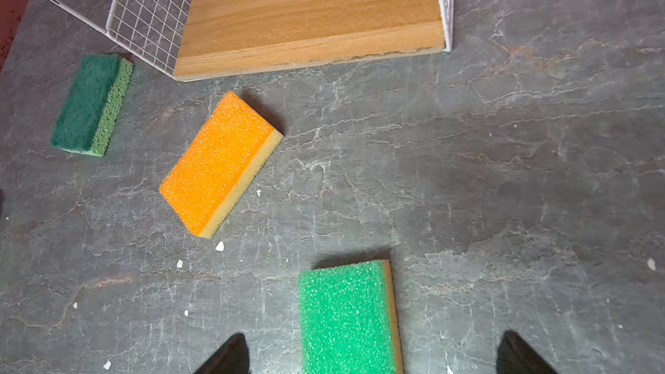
If the orange sponge @ (219, 162) stays put and the bright green sponge @ (352, 357) is nudged sideways toward it, is the bright green sponge @ (352, 357) nudged left or right?
Left.
Which of the orange sponge @ (219, 162) or the bright green sponge @ (352, 357) sits with a smaller gap to the image's upper border?
The orange sponge.
